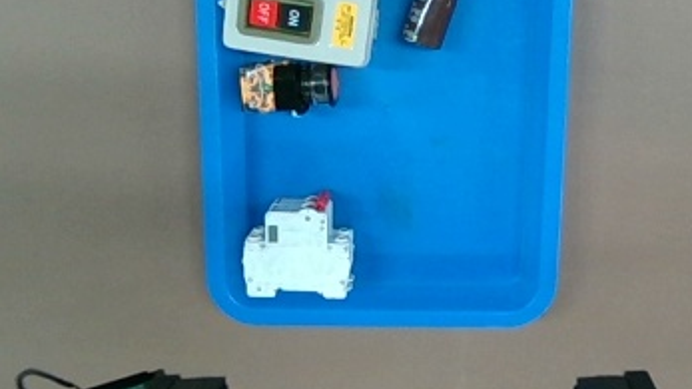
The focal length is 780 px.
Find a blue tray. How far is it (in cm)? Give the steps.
Pixel: (437, 154)
Endpoints: (200, 96), (565, 103)
Apparent size = √((565 - 200)² + (103 - 96)²) = 365 px
Real size ≈ 26.1 cm
Depth = focal length · real size / apparent size = 780 · 26.1 / 365 = 55.8 cm
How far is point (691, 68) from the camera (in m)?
0.59
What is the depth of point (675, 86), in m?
0.59
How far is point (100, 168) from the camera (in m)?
0.59
